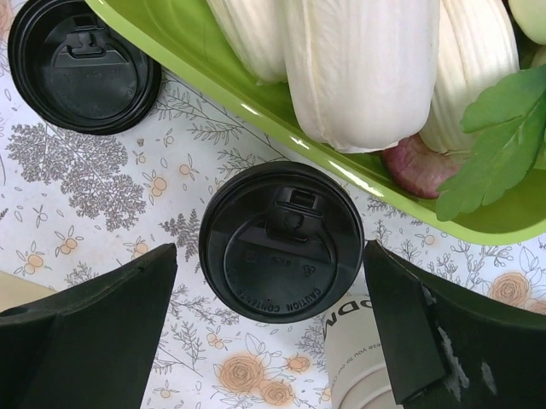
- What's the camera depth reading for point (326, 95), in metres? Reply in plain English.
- About 0.144 metres.
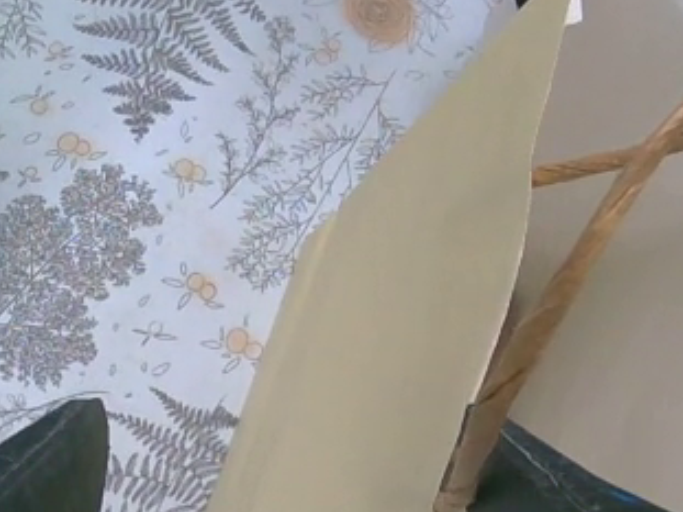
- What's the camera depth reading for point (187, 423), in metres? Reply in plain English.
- About 0.418 metres.
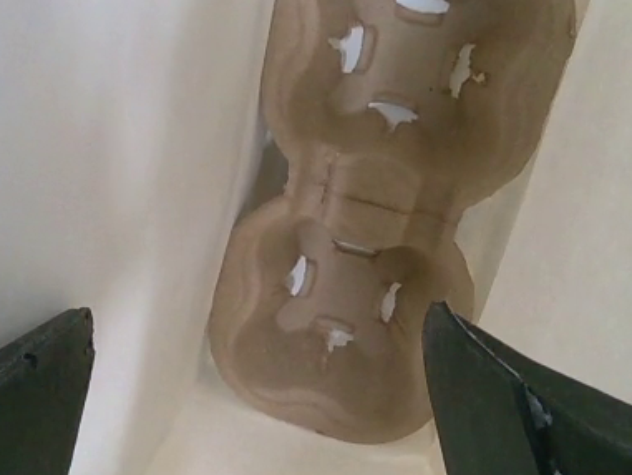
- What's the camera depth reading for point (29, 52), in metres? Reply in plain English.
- About 0.108 metres.
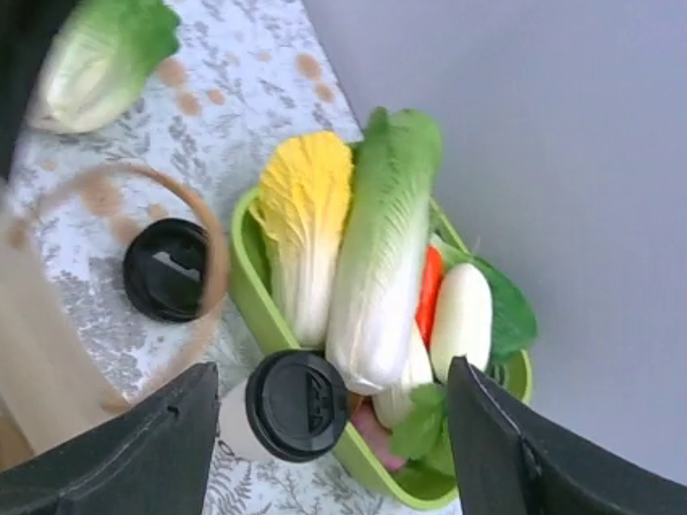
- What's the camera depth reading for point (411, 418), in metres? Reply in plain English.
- About 0.552 metres.
